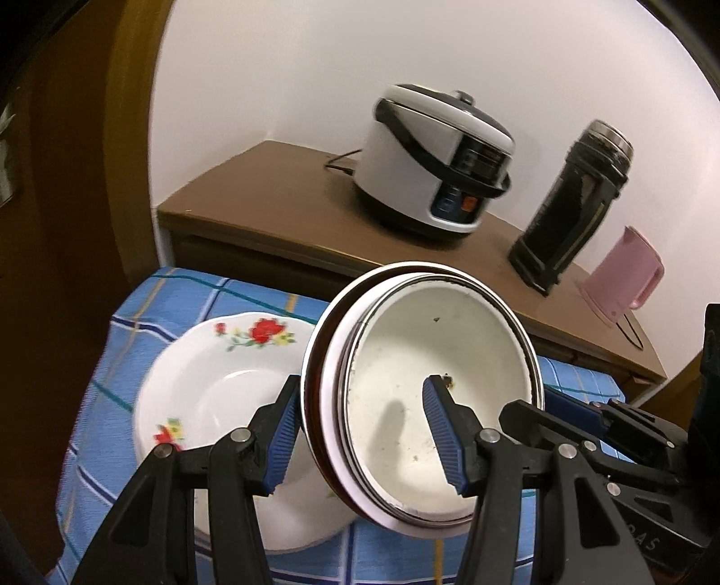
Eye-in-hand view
Which one is farther, camera-wise: the spot at [218, 140] or the spot at [285, 321]? Answer in a sentence.
It's the spot at [218, 140].
Report the depth value at the flowered plate seen at [216, 383]. Measure in cm. Tell me briefly.
Somewhere near 19.6 cm.
If I'm looking through this camera, how far away is the spot at [408, 78], in cm? Tell me briefly.
Maybe 43.0 cm.
Work out how far the spot at [283, 281] is from the camera's viewpoint. Measure in cm. Tell me briefly.
Close to 32.8 cm.
What's farther from the viewpoint: the spot at [328, 254] or the spot at [529, 472]? Answer in a sentence.
That would be the spot at [328, 254].
What's the range from the camera to the spot at [463, 470], in cm? Answer in a sentence.
It's about 6.6 cm away.
